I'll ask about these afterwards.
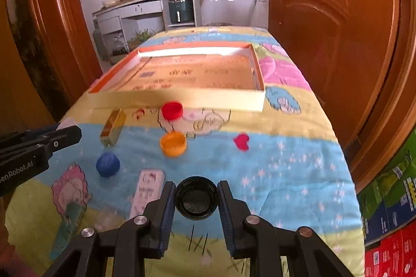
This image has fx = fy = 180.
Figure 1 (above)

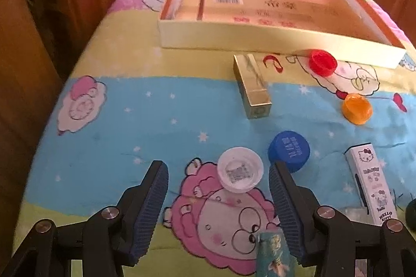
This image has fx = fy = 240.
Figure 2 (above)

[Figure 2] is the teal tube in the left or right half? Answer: right
